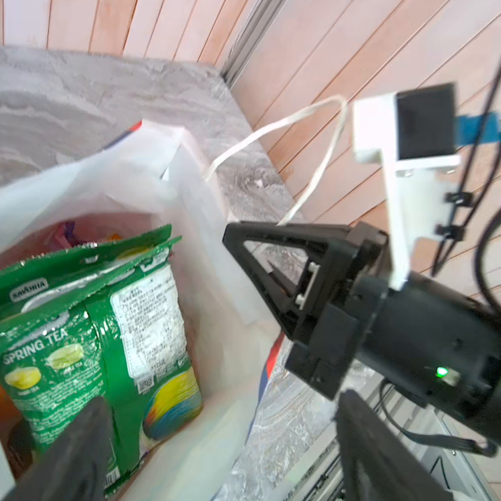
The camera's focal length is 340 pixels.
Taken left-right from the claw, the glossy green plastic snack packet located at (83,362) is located 8.1 centimeters left.
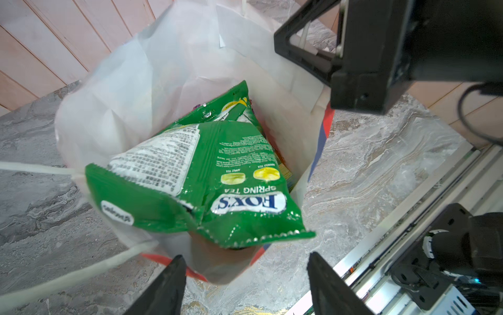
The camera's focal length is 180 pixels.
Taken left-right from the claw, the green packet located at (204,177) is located 2.7 centimeters left.
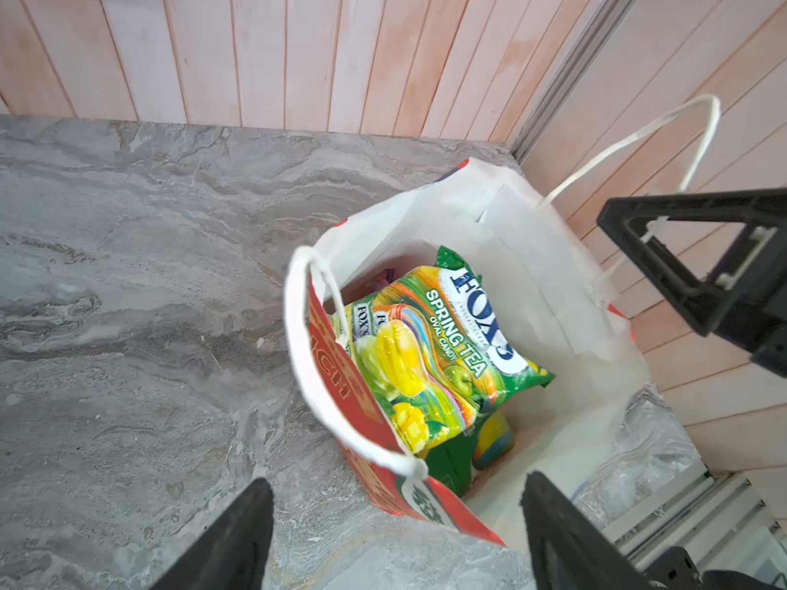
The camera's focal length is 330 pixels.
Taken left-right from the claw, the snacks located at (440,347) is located 3.4 centimeters right.
